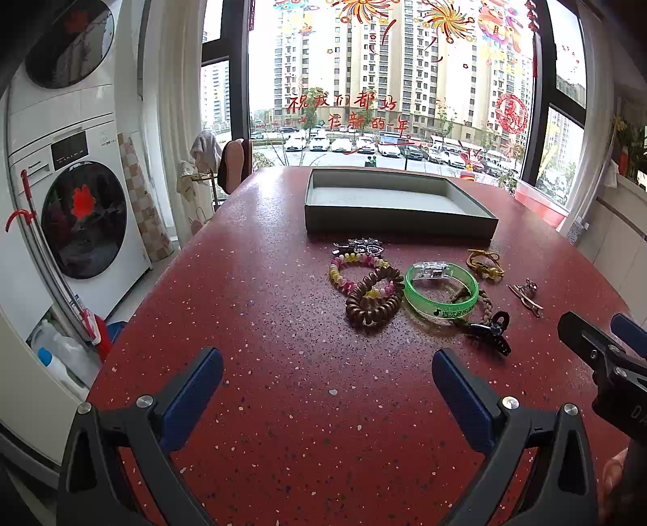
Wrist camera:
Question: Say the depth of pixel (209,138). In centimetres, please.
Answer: about 91.5 centimetres

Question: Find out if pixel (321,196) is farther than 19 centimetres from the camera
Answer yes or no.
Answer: yes

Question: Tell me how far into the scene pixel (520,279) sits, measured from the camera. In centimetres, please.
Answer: about 24.8 centimetres

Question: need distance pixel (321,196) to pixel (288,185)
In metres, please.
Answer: about 0.101 metres

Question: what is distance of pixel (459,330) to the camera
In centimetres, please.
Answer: about 19.0 centimetres

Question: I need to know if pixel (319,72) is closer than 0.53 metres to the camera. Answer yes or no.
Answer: no

